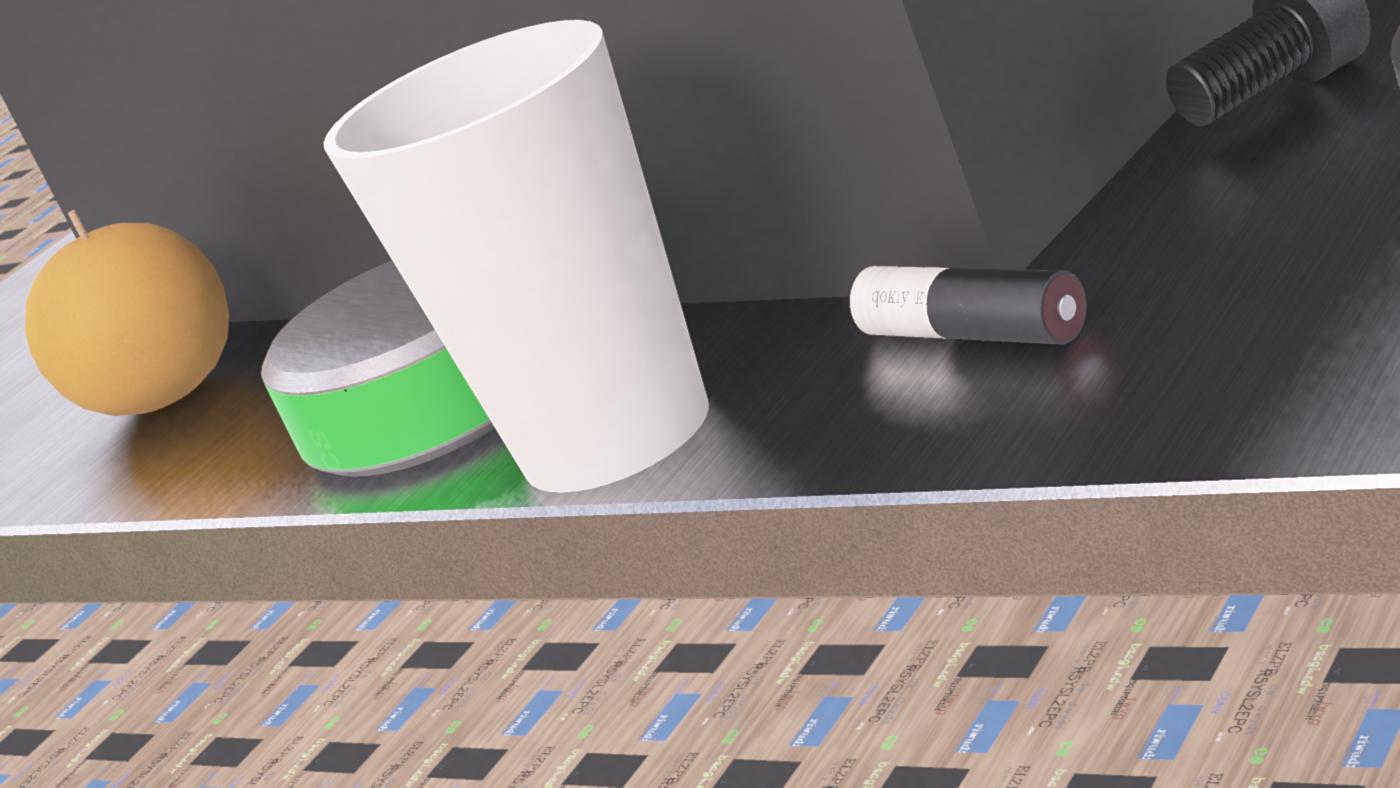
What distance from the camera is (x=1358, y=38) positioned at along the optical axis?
678 mm

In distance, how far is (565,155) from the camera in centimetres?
58.7

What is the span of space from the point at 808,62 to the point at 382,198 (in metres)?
0.123

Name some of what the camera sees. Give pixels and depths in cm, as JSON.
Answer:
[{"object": "battery", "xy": [969, 304], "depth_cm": 60.7}]

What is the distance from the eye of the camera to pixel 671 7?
2.149 ft

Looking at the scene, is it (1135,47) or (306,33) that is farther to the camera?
(306,33)

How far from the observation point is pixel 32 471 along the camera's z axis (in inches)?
31.51

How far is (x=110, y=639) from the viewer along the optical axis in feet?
8.537

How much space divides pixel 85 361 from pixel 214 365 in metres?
0.047

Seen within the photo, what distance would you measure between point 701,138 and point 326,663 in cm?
175.6

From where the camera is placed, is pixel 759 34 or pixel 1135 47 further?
pixel 1135 47

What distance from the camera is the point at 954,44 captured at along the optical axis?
2.050 ft

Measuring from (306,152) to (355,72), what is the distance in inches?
1.85

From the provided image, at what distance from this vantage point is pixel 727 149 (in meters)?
0.672

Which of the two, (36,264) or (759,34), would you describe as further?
(36,264)

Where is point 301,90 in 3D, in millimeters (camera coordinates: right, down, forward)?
(-127, -97, 767)

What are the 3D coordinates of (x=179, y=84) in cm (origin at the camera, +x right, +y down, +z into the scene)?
(-17.4, -10.3, 80.3)

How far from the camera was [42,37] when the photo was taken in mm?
834
